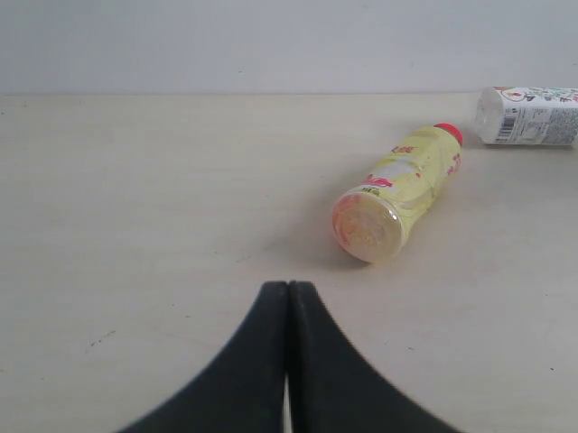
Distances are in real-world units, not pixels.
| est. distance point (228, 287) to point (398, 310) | 5 inches |
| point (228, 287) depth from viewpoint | 14 inches |
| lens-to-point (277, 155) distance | 20 inches |
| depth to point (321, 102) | 25 inches |
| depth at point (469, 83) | 27 inches |
